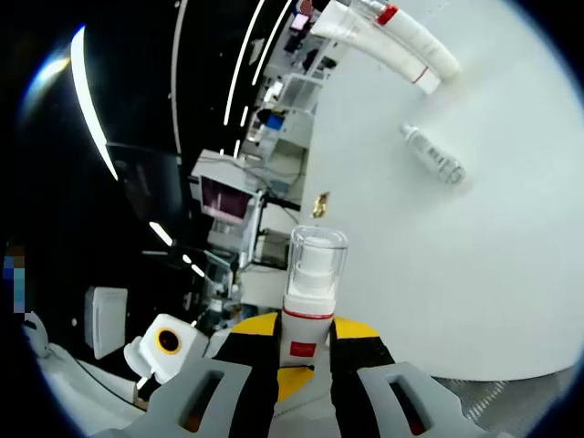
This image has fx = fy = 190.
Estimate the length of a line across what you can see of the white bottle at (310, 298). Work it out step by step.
Physical span ≈ 2.5 cm
Edge pixels: (285, 295), (335, 301)
Apparent span = √((335 − 285)² + (301 − 295)²) = 50 px
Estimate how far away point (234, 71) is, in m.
3.159
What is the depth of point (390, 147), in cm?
26.7
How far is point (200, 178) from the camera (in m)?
0.618
